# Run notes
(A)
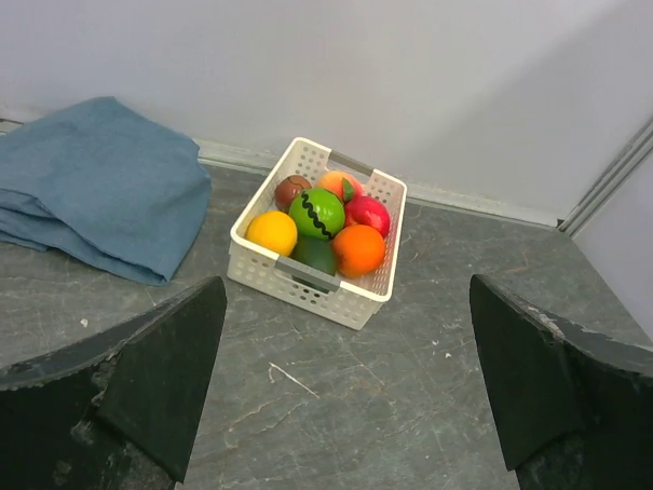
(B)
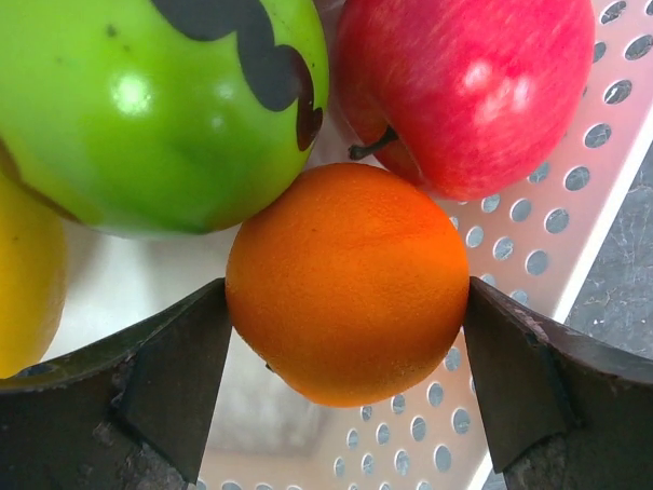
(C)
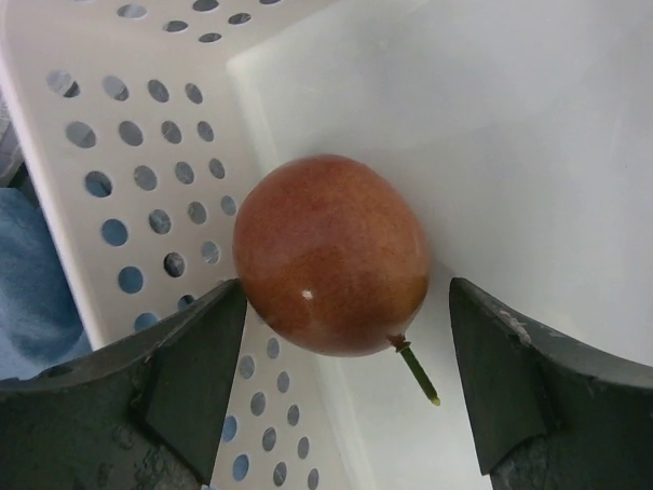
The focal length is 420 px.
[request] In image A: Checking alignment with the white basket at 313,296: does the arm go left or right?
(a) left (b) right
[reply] (a)
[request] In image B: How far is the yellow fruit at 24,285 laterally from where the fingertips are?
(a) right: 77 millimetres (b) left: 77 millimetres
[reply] (b)
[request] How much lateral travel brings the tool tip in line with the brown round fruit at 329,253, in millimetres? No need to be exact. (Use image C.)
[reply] Left: 4 millimetres.
